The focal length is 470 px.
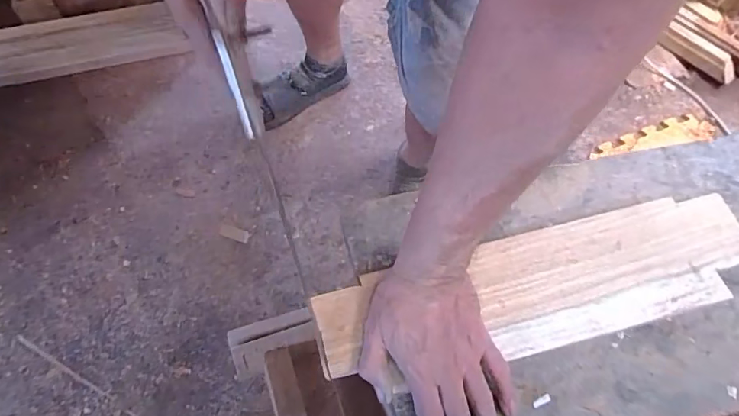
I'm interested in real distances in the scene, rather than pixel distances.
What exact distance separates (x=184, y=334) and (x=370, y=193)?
1.443ft

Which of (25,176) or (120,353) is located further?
(25,176)

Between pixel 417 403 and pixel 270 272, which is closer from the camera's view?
pixel 417 403

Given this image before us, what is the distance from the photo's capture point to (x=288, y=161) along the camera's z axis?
1.018 meters

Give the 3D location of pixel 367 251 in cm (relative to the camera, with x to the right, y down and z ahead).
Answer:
(-0.2, 4.5, 49.1)

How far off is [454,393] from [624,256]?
0.707 ft

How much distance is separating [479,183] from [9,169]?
1061 mm

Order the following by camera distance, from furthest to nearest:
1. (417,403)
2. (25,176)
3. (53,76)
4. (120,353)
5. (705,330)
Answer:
(53,76) → (25,176) → (120,353) → (705,330) → (417,403)

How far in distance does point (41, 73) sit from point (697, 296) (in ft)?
4.317

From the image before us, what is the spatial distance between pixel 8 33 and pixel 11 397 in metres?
0.842

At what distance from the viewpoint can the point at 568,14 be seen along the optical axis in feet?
0.694

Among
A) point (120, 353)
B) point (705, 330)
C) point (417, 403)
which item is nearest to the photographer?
point (417, 403)

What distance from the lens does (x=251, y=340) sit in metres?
0.689

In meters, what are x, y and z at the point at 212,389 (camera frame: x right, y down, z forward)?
(-0.266, 0.308, 0.793)

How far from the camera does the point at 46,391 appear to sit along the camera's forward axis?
777 millimetres

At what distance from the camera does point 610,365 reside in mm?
434

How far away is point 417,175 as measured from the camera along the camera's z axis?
2.921 ft

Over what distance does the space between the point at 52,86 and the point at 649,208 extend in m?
1.208

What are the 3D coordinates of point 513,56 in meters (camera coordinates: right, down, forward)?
(0.072, -0.076, 0.241)

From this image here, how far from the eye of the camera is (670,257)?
0.458 meters

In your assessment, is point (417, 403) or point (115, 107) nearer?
point (417, 403)

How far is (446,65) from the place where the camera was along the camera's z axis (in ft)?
1.523

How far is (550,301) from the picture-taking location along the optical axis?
0.441 m
